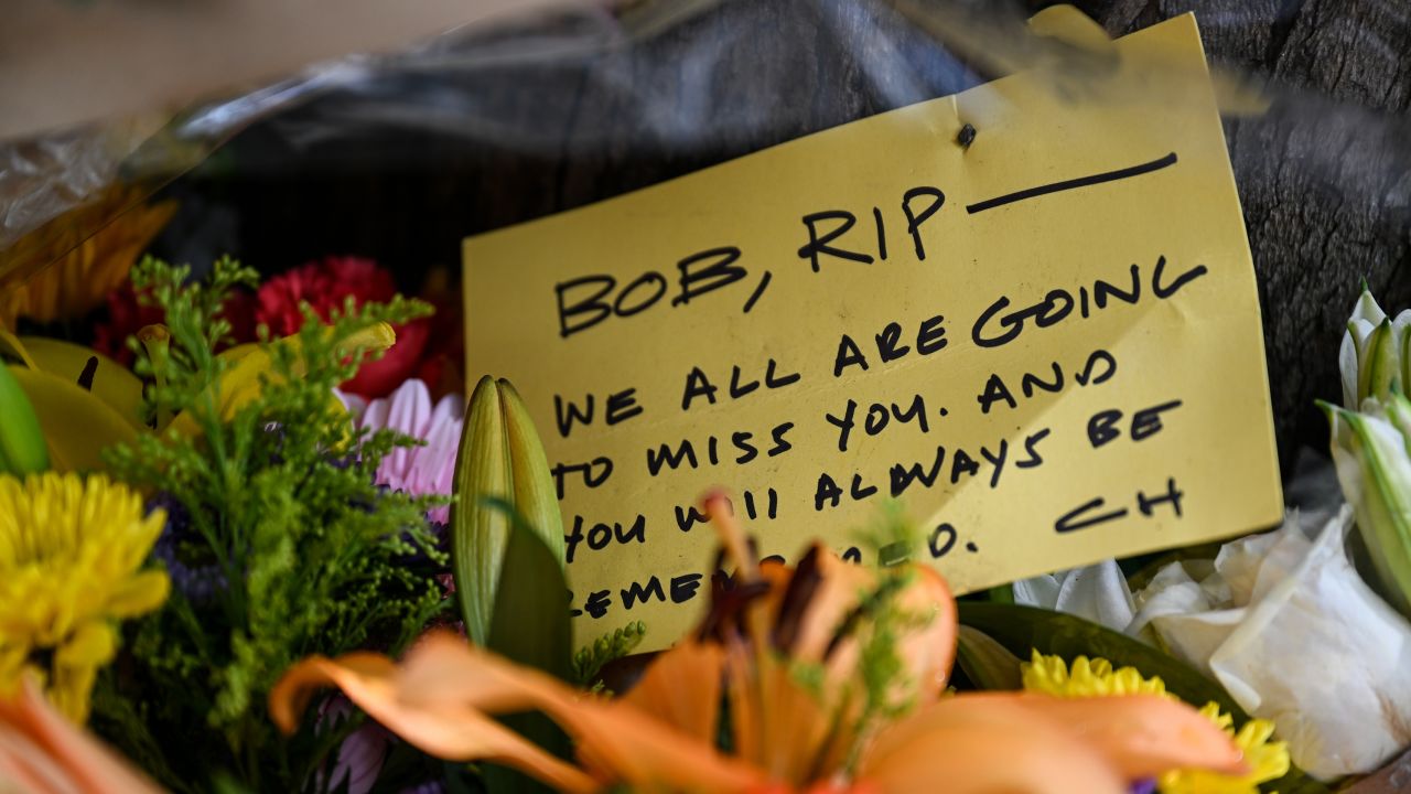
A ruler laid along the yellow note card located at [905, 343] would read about 188 mm.
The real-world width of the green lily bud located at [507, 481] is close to 21 mm.
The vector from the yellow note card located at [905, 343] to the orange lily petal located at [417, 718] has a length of 170 mm.
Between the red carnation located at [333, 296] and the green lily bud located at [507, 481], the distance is 172 mm.
